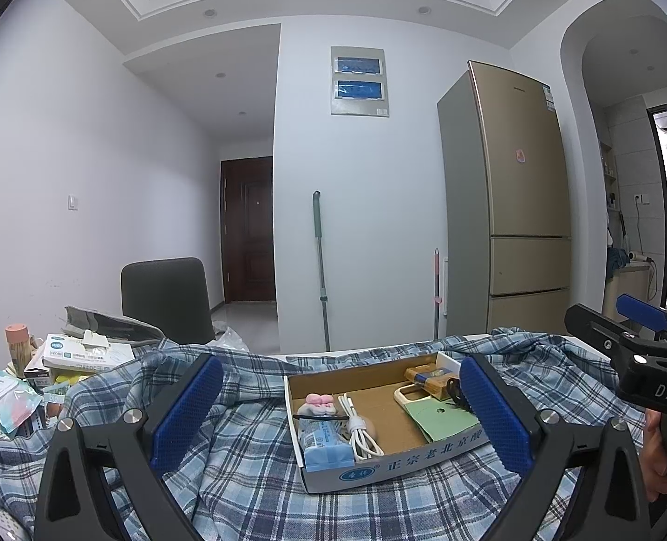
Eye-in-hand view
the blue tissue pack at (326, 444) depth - 20 cm
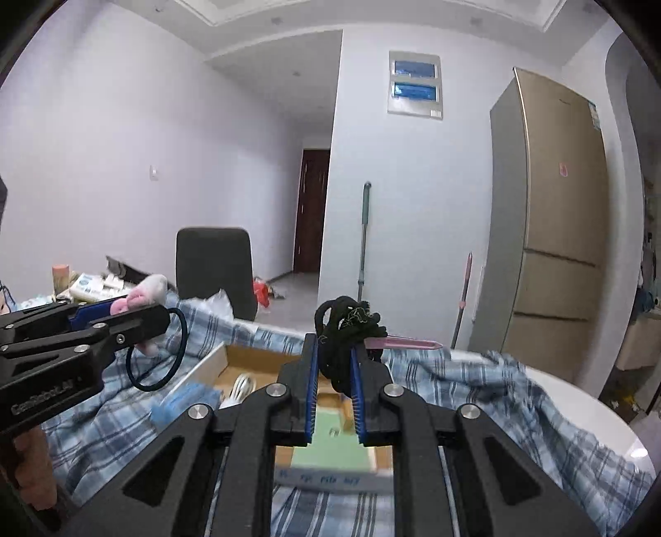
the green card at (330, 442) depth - 21 cm
